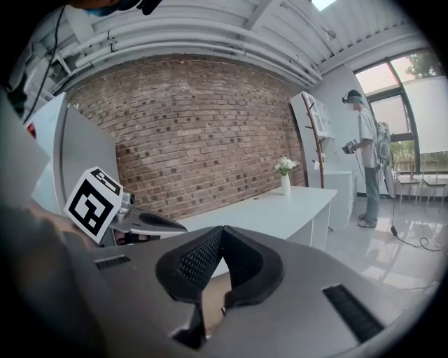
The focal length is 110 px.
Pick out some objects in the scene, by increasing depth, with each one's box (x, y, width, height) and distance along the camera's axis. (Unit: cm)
- white flower bouquet: [274, 156, 24, 20]; 74.9 cm
- white flower vase: [281, 173, 9, 23]; 81.2 cm

